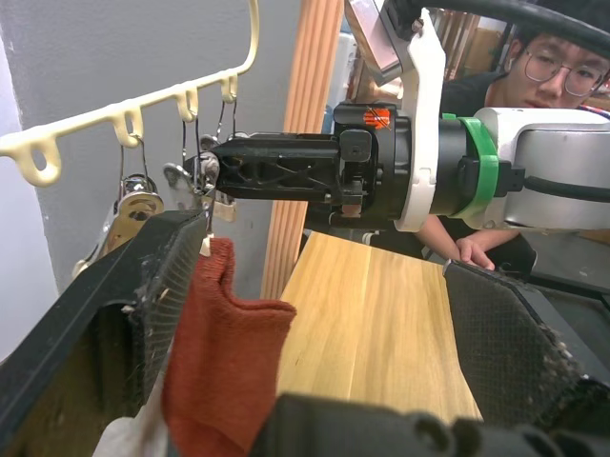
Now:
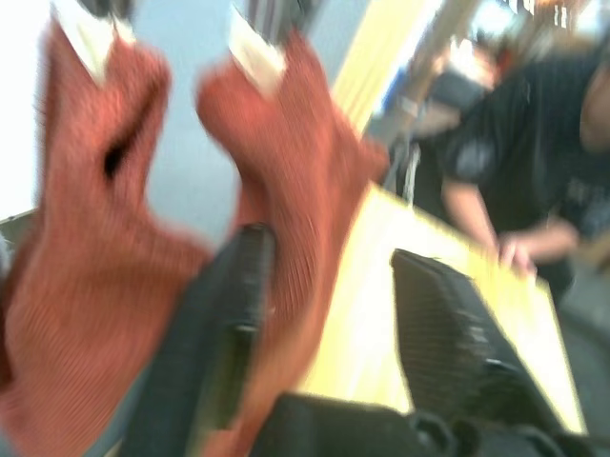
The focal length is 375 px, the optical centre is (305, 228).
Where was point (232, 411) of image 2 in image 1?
on the gripper
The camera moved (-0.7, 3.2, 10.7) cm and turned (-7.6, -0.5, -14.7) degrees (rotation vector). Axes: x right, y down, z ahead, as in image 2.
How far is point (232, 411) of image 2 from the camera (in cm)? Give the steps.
Same point in image 1: it moves with the camera, so can't triangulate
Estimated depth ≈ 6.8 cm
